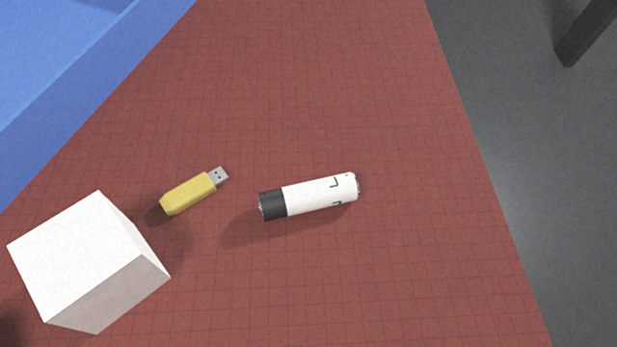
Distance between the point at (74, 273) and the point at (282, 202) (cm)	12.2
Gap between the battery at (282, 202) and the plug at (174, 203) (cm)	2.9
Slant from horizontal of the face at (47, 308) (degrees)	0
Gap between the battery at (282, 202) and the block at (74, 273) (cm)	7.0
